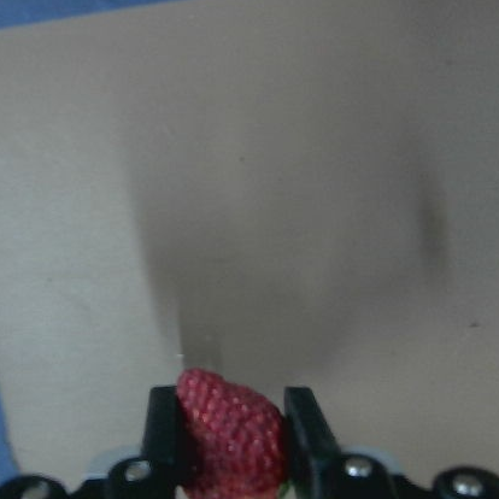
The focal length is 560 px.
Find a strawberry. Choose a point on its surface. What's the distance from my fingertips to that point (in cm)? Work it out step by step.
Where the fingertips would meet: at (230, 423), depth ≈ 16.0 cm
Strawberry: at (233, 447), depth ≈ 13.2 cm
Ahead = object depth - fingertip depth = 13.2 - 16.0 = -2.8 cm
Right of the fingertips ≈ -0.2 cm
Down from the fingertips ≈ -0.4 cm
Distance = √(ahead² + right² + down²) = √((-2.8)² + (-0.2)² + (-0.4)²) = 2.8 cm
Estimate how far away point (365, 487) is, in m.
0.106
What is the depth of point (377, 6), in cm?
14.4
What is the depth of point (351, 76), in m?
0.149
